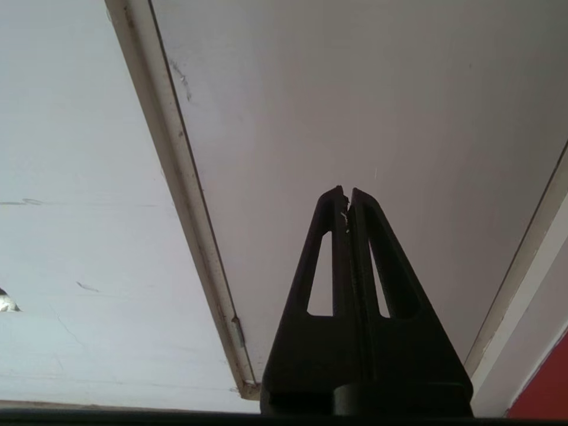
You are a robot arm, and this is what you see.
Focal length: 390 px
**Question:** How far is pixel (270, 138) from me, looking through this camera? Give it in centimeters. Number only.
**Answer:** 52.3

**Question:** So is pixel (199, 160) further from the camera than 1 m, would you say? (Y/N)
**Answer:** N.

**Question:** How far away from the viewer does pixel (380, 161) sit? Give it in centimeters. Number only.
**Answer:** 52.7

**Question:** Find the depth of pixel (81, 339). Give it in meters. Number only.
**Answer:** 0.887

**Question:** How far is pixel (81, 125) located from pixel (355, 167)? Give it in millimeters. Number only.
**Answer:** 365

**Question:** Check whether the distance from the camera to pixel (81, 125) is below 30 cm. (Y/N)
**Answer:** N.

